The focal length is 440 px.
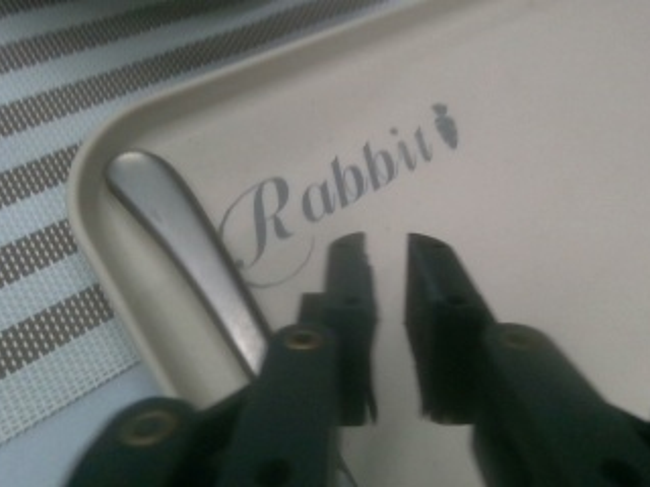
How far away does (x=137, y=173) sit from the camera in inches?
5.27

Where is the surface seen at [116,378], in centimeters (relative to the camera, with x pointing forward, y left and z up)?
(11.9, 5.5, -3.6)

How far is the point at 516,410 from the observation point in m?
0.059

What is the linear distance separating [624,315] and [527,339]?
0.108 meters

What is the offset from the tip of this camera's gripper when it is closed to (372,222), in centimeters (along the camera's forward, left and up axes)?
(3.3, -0.2, 1.5)

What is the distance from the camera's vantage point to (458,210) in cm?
15.4

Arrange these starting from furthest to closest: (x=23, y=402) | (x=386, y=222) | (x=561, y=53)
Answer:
(x=561, y=53) → (x=386, y=222) → (x=23, y=402)

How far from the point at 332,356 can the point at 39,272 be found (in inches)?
3.92

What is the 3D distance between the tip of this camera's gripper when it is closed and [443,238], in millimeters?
45

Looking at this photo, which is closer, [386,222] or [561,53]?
[386,222]

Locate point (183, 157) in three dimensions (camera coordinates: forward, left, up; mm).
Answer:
(142, 45, 28)

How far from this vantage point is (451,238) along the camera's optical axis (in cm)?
14.9

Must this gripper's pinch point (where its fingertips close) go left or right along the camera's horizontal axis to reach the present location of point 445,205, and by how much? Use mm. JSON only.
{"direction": "right", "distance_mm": 28}

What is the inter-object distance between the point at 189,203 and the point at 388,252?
2.52 inches

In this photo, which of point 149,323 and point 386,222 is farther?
point 386,222

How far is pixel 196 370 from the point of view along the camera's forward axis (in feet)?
0.397

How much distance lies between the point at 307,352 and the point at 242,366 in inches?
2.38

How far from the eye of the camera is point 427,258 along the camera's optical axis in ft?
0.295

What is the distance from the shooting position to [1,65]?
0.147m

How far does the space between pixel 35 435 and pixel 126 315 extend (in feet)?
0.123

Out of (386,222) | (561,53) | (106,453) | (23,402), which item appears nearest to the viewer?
(106,453)

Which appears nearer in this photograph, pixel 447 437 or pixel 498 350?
pixel 498 350

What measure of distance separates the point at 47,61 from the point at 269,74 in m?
0.073

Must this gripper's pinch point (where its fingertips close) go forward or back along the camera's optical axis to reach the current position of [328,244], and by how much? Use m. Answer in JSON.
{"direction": "forward", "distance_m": 0.028}

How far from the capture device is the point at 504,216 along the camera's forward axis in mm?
156

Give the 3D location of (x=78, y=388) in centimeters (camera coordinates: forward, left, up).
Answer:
(11.7, 6.4, -3.8)

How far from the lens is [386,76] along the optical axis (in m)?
0.169
